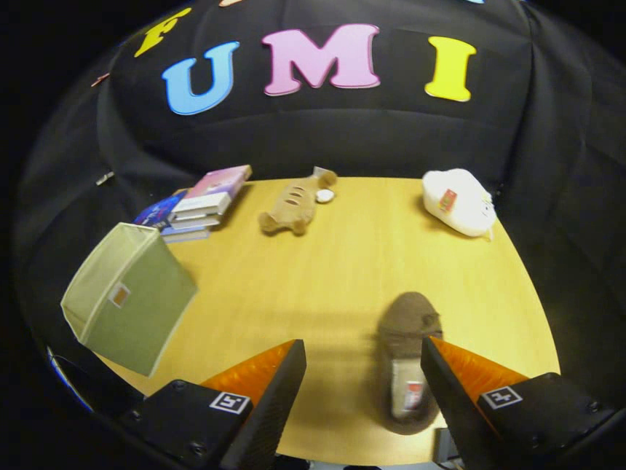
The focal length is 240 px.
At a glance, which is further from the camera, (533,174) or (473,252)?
(533,174)

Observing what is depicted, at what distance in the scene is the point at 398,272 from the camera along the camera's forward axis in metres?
0.400

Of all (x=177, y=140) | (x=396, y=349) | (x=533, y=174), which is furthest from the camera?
(x=177, y=140)

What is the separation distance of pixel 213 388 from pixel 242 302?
352 mm

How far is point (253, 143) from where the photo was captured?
0.780 metres

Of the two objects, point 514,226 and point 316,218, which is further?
point 514,226

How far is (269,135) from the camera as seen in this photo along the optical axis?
2.461 ft

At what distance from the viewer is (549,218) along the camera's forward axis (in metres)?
0.494

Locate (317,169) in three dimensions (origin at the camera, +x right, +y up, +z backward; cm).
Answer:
(0.5, 20.3, -62.8)

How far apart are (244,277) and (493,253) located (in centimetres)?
51.2

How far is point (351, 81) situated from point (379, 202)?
17.72 inches

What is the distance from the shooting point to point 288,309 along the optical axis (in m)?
0.383

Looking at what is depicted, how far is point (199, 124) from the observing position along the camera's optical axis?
73.6cm

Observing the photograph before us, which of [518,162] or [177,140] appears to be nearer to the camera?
[518,162]

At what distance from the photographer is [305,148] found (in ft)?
2.523

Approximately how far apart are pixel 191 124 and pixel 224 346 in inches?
34.02

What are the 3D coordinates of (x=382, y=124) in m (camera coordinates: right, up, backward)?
(0.201, 0.408, -0.667)

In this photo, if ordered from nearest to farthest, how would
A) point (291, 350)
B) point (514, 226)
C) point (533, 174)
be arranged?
point (291, 350) → point (533, 174) → point (514, 226)

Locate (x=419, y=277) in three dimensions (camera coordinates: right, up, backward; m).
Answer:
(0.184, -0.084, -0.380)

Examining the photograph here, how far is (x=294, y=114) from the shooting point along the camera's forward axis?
2.251ft

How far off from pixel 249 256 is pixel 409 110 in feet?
2.193

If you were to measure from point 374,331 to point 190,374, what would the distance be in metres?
0.329

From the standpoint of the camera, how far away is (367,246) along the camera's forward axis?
1.550 feet
